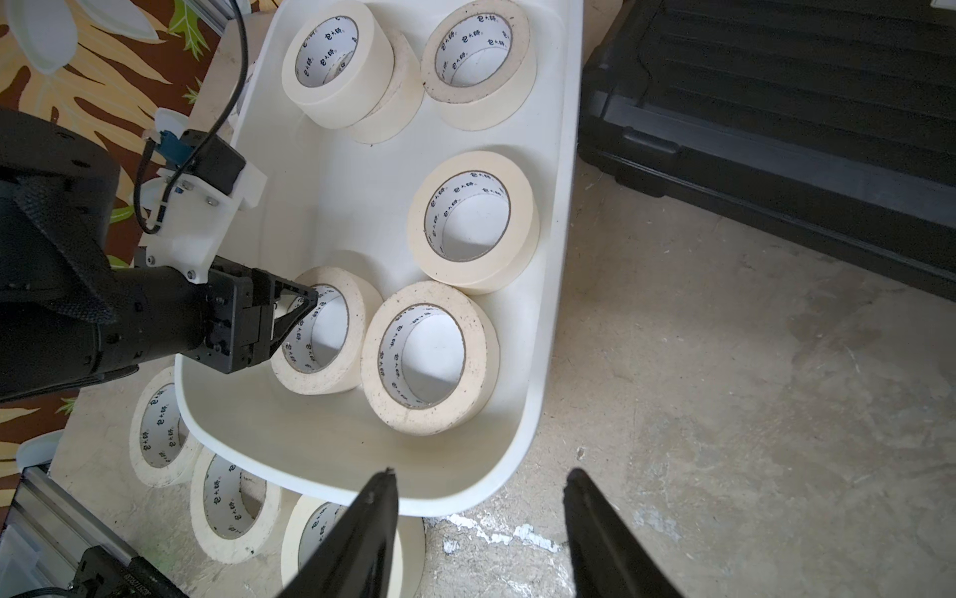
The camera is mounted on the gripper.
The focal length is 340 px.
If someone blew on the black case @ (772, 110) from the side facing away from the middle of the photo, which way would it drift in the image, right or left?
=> left
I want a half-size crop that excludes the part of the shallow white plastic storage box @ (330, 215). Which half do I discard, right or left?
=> left
